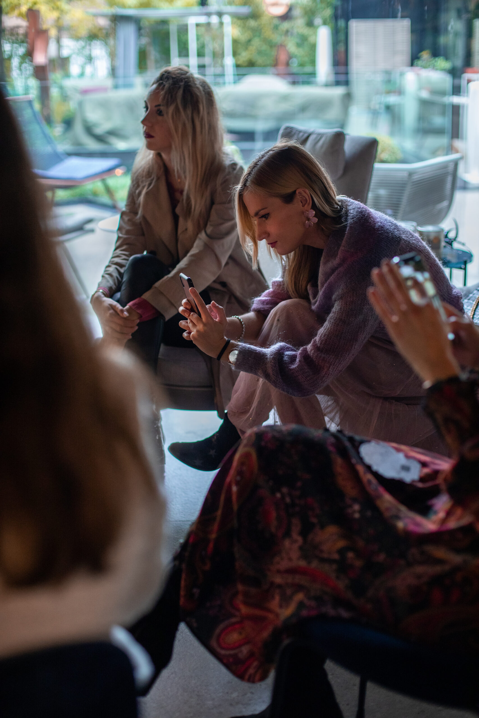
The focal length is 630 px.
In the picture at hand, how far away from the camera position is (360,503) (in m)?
0.91

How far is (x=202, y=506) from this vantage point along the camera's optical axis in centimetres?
104

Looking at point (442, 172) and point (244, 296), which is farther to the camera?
point (442, 172)

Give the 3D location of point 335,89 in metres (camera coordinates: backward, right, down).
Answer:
(-6.62, 1.01, -2.83)

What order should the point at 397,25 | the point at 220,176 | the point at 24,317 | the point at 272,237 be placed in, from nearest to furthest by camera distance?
the point at 24,317, the point at 272,237, the point at 220,176, the point at 397,25

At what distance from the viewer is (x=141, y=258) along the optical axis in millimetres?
2064

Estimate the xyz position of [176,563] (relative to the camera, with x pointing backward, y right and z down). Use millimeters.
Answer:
(-1065, -107, 345)

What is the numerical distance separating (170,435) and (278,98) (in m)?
5.31

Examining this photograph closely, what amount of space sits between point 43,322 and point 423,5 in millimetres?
5653

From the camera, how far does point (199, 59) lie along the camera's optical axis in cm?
692

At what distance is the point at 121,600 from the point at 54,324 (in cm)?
31

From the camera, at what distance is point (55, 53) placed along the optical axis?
6.47 meters

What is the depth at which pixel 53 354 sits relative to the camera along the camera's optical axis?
2.07ft

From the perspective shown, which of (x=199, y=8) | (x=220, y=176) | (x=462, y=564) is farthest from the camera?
(x=199, y=8)

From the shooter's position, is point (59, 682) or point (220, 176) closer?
point (59, 682)

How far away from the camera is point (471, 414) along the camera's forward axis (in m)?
0.82

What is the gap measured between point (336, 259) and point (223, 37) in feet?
20.8

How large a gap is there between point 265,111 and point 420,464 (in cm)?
641

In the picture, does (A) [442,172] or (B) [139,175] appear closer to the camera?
(B) [139,175]

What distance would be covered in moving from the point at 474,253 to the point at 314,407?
10.8 ft

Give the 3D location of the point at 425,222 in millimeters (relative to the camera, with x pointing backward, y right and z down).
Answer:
(-3457, 1018, -749)

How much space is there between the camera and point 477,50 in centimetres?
538

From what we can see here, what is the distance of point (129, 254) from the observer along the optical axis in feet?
7.51
